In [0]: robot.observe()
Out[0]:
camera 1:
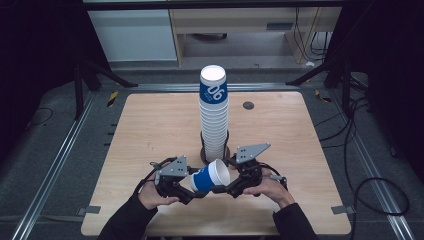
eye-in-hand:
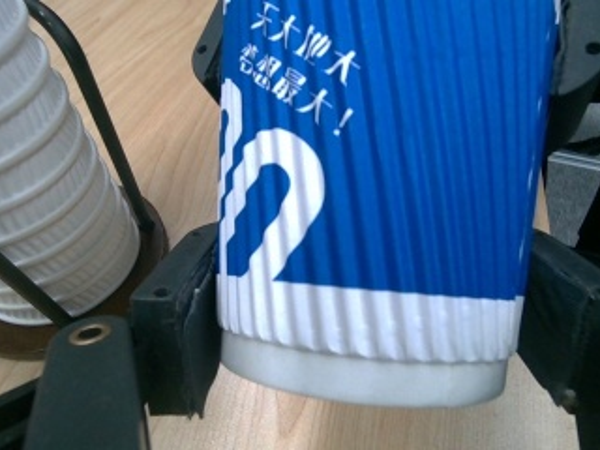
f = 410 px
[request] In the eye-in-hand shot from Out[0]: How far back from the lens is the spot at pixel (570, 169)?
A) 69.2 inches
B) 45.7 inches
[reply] B
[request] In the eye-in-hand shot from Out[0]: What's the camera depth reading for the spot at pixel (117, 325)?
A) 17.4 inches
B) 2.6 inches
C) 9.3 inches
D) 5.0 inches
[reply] B
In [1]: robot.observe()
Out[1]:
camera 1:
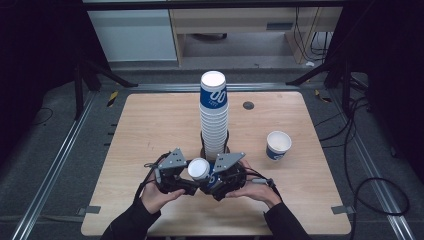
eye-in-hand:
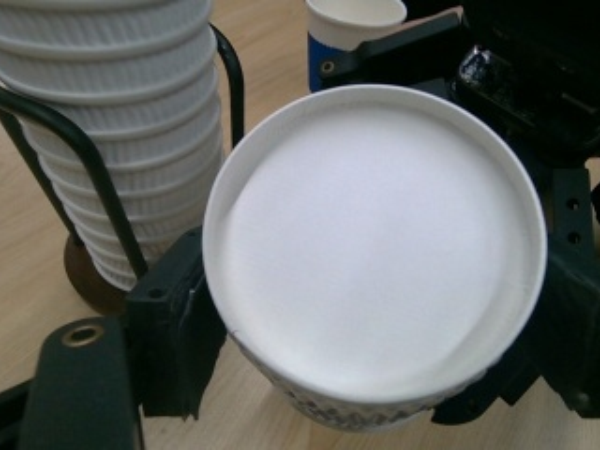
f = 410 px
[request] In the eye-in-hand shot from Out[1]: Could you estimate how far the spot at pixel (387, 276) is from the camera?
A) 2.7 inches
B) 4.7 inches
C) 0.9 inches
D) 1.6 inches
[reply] A
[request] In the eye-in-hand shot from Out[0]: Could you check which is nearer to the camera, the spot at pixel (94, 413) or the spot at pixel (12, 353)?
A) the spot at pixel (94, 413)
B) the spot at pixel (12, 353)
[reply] A
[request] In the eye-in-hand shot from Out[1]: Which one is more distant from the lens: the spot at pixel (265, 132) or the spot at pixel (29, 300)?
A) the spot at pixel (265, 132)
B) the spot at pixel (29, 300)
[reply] B
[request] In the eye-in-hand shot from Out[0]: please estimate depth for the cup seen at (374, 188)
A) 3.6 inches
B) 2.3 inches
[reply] B
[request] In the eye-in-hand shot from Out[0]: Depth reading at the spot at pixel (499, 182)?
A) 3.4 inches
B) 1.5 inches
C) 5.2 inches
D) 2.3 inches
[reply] D
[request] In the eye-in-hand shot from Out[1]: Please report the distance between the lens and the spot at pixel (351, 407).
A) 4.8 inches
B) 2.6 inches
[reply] B
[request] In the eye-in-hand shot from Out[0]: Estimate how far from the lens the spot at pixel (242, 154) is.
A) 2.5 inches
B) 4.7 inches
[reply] A
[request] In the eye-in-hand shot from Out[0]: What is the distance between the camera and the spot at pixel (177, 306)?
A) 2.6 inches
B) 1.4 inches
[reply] A
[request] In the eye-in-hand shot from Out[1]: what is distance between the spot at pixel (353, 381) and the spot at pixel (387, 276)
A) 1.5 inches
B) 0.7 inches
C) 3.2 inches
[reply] B
